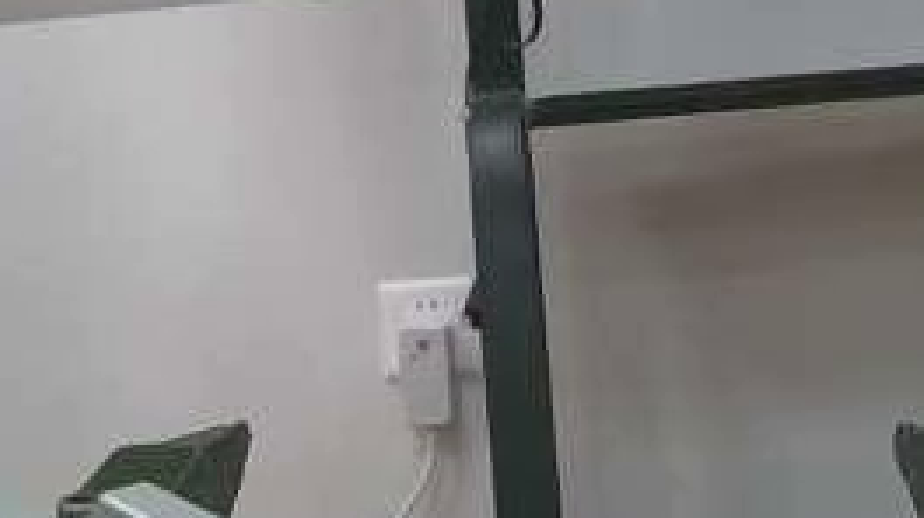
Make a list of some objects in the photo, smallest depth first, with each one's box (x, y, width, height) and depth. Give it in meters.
white power adapter: [396, 322, 62, 108], 1.167 m
white wall socket: [378, 276, 98, 106], 1.194 m

